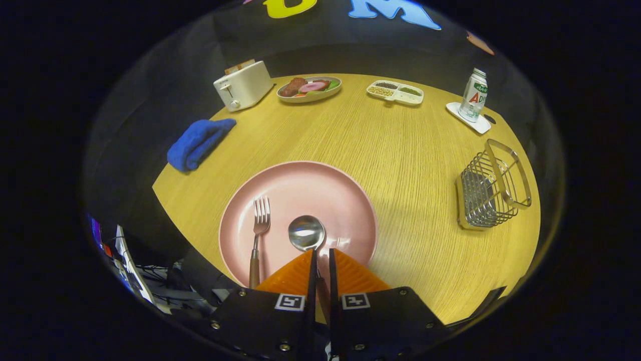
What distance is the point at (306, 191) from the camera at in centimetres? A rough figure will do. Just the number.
22

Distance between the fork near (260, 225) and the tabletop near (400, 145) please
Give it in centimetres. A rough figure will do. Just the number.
27

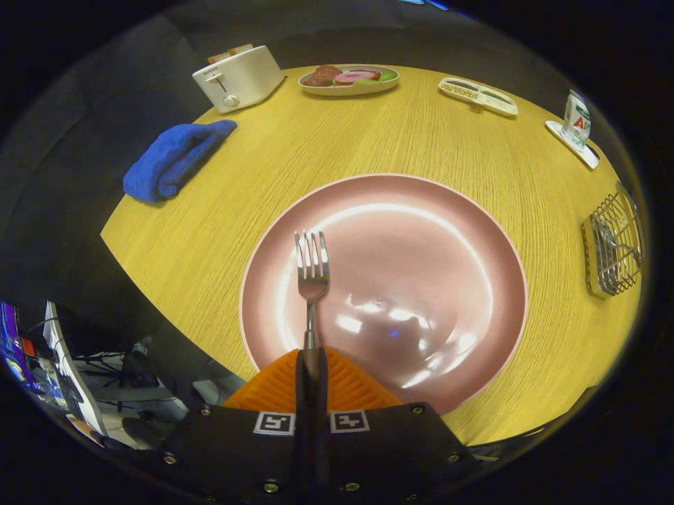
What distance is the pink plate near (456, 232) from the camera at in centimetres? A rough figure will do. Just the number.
17

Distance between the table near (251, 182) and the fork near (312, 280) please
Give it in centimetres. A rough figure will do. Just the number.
17

